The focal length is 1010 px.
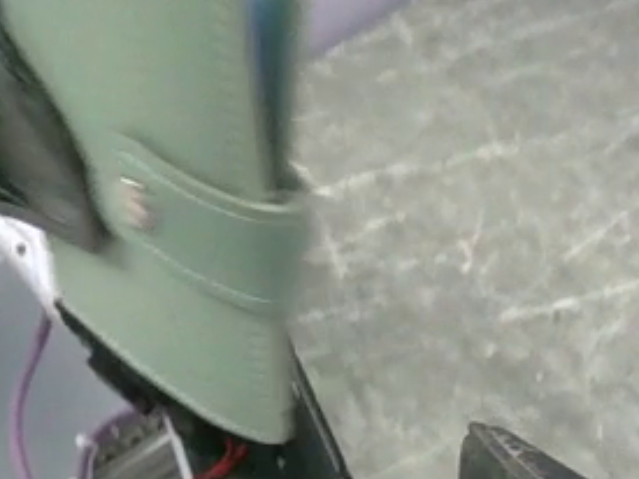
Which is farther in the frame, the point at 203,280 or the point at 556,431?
the point at 556,431

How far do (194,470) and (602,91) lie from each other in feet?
1.163

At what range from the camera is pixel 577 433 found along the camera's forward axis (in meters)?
0.532

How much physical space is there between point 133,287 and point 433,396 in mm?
398

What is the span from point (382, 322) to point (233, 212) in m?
0.465

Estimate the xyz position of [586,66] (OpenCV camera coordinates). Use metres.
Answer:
(0.174, -0.113, 0.692)

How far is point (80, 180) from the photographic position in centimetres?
20.1

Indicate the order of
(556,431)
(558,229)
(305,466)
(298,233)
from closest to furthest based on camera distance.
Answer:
(298,233) → (556,431) → (305,466) → (558,229)

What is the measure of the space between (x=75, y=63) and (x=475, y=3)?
627 mm

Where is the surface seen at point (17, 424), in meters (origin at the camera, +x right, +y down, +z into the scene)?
(-0.215, 0.131, 0.692)

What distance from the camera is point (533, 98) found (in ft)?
2.275

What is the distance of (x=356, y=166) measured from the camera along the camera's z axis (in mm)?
720

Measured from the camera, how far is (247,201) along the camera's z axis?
6.55 inches

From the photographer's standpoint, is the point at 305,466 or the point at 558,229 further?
the point at 558,229

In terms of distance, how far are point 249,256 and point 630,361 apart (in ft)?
1.376

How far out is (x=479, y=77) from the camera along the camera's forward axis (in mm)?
727

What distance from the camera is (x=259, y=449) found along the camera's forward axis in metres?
0.591

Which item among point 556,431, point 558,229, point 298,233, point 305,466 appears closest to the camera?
point 298,233

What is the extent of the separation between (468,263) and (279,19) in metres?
0.487

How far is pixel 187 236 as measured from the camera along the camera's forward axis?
0.179m

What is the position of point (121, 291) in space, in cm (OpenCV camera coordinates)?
(-4.2, 1.1, 21.0)

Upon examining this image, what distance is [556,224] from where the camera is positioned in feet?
2.041

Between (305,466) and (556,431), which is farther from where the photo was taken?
(305,466)
